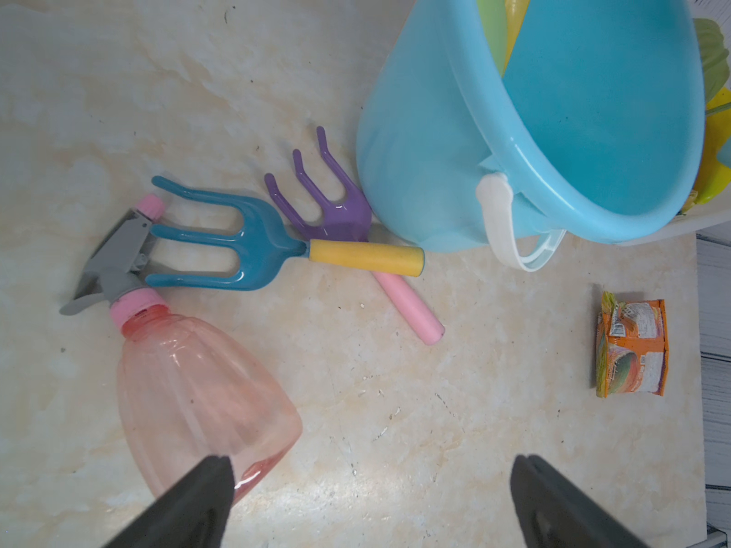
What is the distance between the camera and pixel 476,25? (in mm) 128
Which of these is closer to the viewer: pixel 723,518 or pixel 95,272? pixel 95,272
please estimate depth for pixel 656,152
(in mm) 204
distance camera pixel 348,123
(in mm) 304
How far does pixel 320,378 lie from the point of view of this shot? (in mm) 265
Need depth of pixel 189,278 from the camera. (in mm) 228
